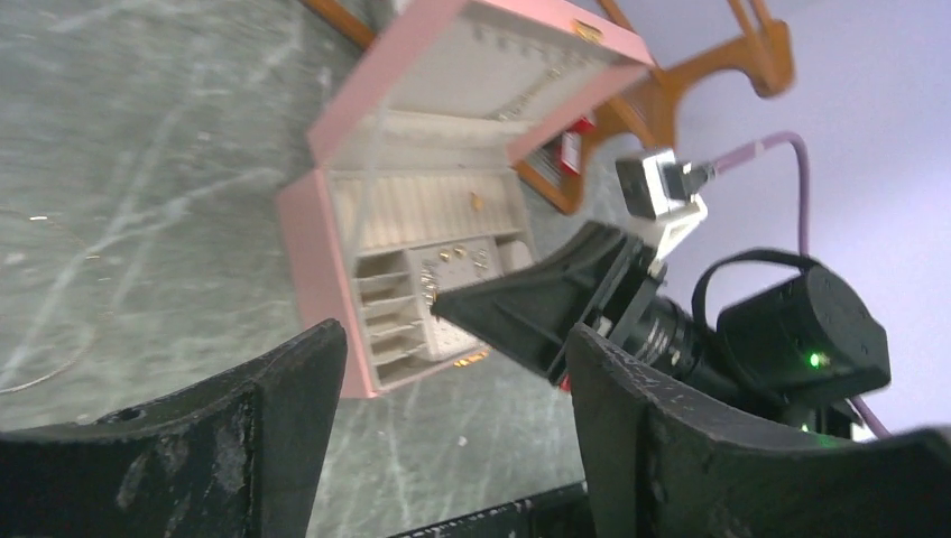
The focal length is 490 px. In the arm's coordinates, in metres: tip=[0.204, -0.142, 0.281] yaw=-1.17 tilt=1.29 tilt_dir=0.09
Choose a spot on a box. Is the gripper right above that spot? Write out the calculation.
Box: pixel (483, 72)
Where the gripper would land: (176, 368)
Offset right in the picture ~ 0.113 m
Offset up in the picture ~ 0.208 m
Picture right, in the arm's axes = (cos(yaw), sin(yaw)) = (cos(-1.17), sin(-1.17)) = (0.390, -0.921)
Picture up, in the arm's axes = (-sin(yaw), cos(yaw)) = (0.921, 0.390)
Move = offset right * picture right + offset up * picture up = 0.113 * (0.390, -0.921) + 0.208 * (0.921, 0.390) = (0.236, -0.023) m
Goal = tip + move = (0.204, -0.142) + (0.236, -0.023) = (0.440, -0.165) m
Distance to move = sqrt(0.236**2 + (-0.023)**2) = 0.237 m
Lined up (within 0.02 m)? 0.237 >= 0.02, so no
